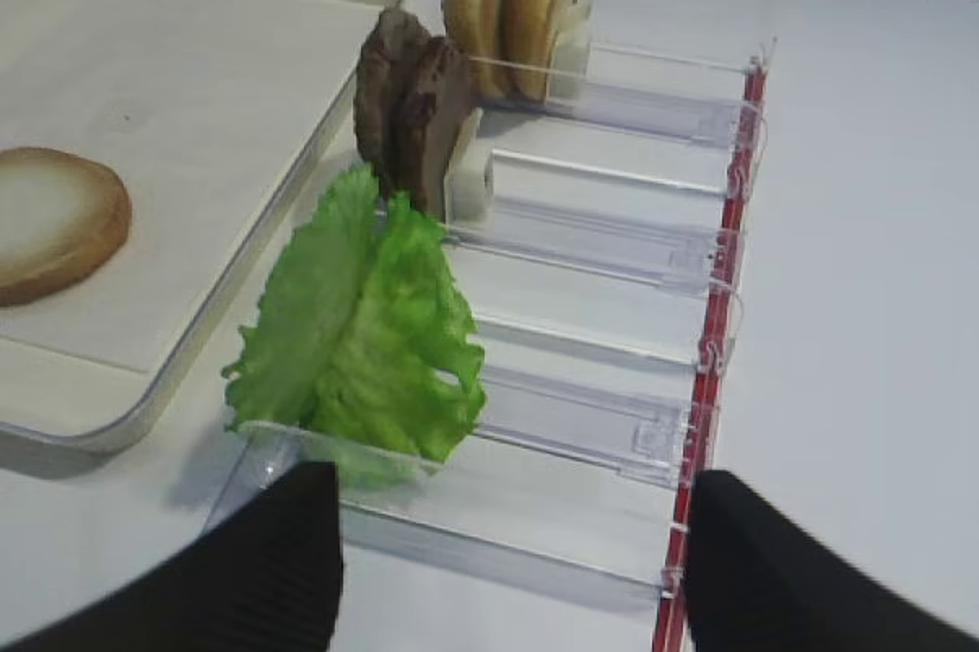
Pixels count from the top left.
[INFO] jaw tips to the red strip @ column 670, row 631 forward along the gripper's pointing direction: 13 cm
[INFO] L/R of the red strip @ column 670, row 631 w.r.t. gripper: right
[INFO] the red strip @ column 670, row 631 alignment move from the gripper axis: right by 6 cm, down by 14 cm
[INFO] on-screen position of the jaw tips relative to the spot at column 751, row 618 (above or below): above
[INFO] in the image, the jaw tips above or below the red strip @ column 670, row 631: above
